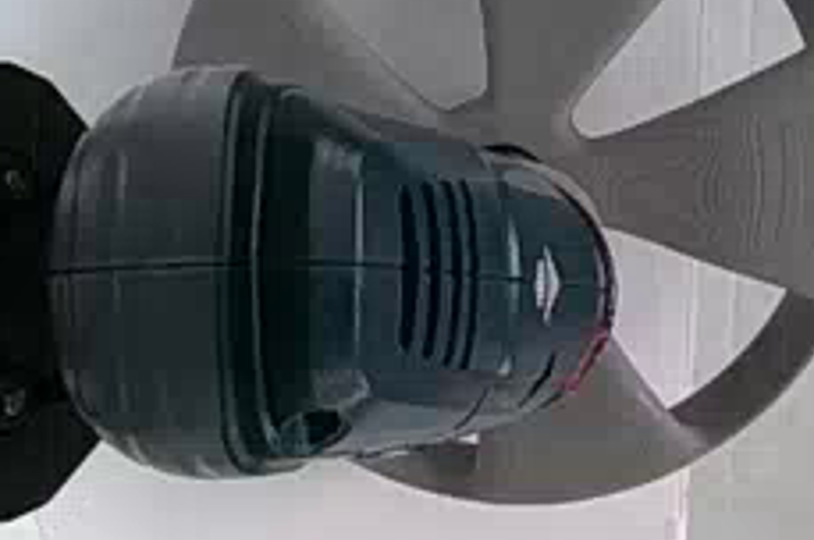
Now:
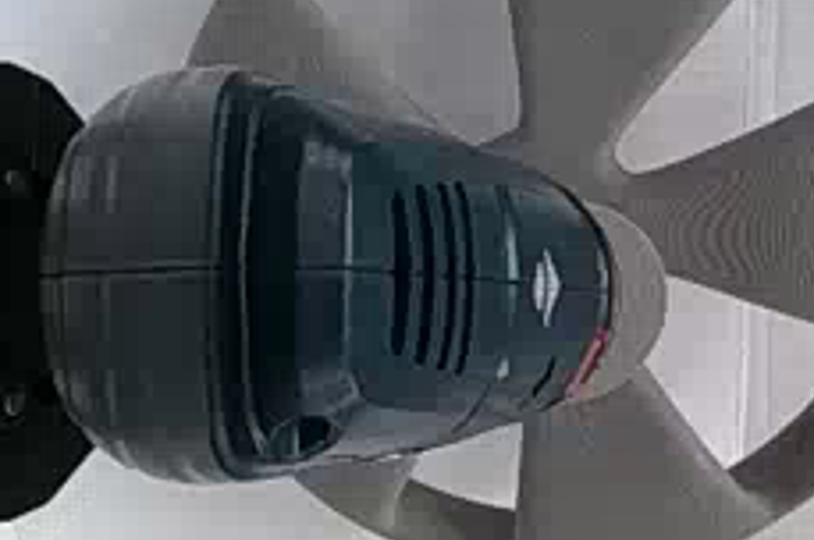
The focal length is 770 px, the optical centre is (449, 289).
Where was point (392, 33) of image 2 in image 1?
[372, 1]
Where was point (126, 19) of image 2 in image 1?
out of view
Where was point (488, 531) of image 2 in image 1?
[453, 462]
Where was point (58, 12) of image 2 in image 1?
out of view
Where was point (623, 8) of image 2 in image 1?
out of view
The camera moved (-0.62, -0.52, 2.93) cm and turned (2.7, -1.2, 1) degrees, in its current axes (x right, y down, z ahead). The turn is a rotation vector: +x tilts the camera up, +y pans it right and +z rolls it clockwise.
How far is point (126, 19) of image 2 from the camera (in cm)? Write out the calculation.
Same point in image 1: out of view, so can't triangulate
Depth by eye ~ 33.8 cm
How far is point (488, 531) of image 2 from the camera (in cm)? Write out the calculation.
Same point in image 1: (453, 462)
Lens distortion: small
Without the rotation = (453, 462) rotated by (-2.7, 1.2, -1) degrees = (473, 500)
Parallax in y = 500 - 531 = -31 px
Pixels from centre = 500 - 289 = 211 px
Depth = (focal length * move down - pixels from centre * move ahead) / parallax = (770 * (-0.52) - 211 * 2.93) / (-31) = (-400.4 - 618.23) / (-31) = -1018.63 / (-31) = 32.9 cm
